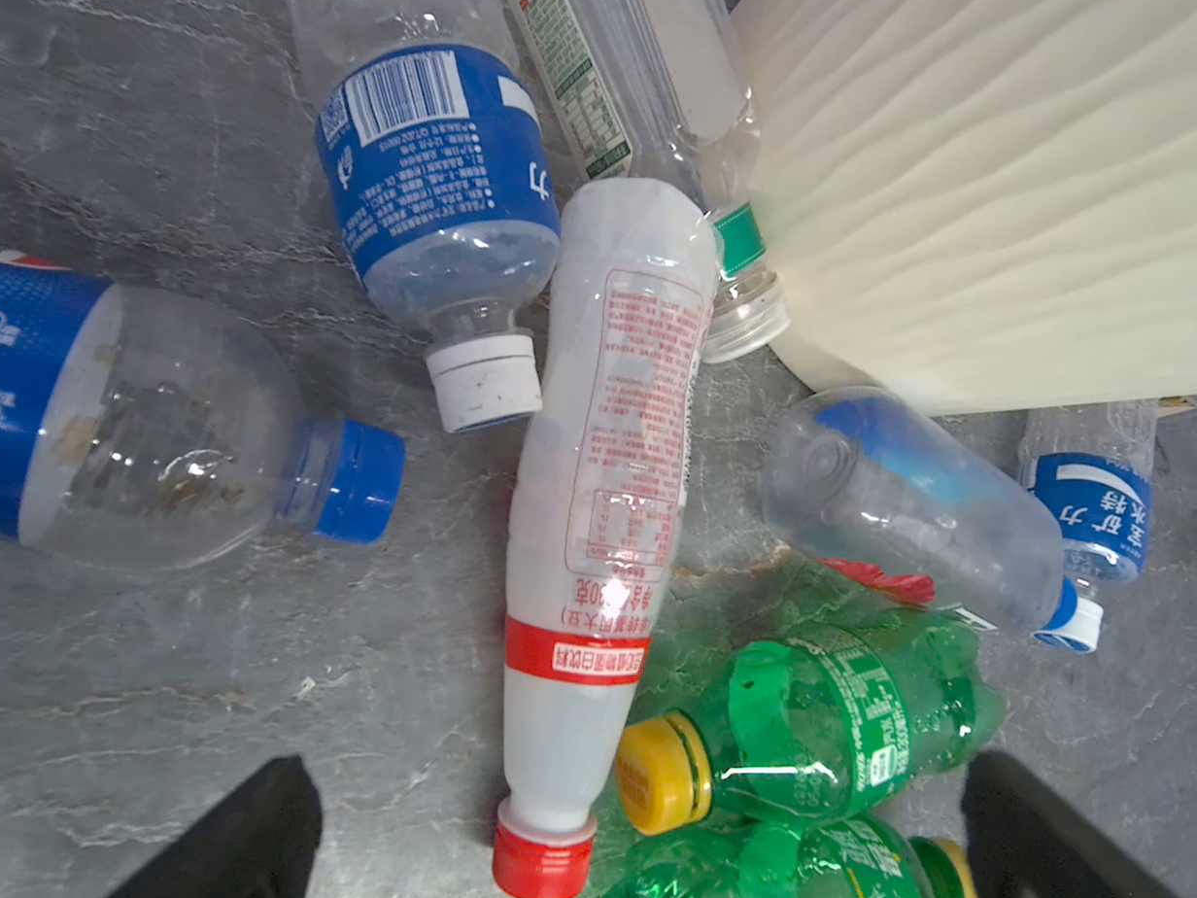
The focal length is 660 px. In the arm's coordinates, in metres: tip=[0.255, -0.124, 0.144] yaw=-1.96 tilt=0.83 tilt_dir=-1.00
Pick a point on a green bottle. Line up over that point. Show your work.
Green bottle: pixel (837, 710)
Where the gripper would land: (393, 670)
Gap right in the image ~ 0.132 m
Gap up in the image ~ -0.015 m
Image right, in the arm's axes = (cos(yaw), sin(yaw)) = (cos(-1.96), sin(-1.96)) = (-0.379, -0.925)
Image up, in the arm's axes = (-sin(yaw), cos(yaw)) = (0.925, -0.379)
Move = gap right * image right + gap up * image up = 0.132 * (-0.379, -0.925) + (-0.015) * (0.925, -0.379) = (-0.064, -0.116) m
Goal = tip + move = (0.255, -0.124) + (-0.064, -0.116) = (0.191, -0.240) m
Length of the move = sqrt((-0.064)**2 + (-0.116)**2) = 0.132 m
Lined up before the move (within 0.02 m)? 0.132 >= 0.02, so no
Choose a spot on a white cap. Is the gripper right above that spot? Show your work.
White cap: pixel (481, 370)
Where the gripper would land: (393, 670)
Gap right in the image ~ 0.008 m
Gap up in the image ~ 0.080 m
Image right, in the arm's axes = (cos(yaw), sin(yaw)) = (cos(-1.96), sin(-1.96)) = (-0.379, -0.925)
Image up, in the arm's axes = (-sin(yaw), cos(yaw)) = (0.925, -0.379)
Move = gap right * image right + gap up * image up = 0.008 * (-0.379, -0.925) + 0.080 * (0.925, -0.379) = (0.071, -0.038) m
Goal = tip + move = (0.255, -0.124) + (0.071, -0.038) = (0.326, -0.162) m
Length of the move = sqrt(0.071**2 + (-0.038)**2) = 0.081 m
Lined up (within 0.02 m)? 0.081 >= 0.02, so no
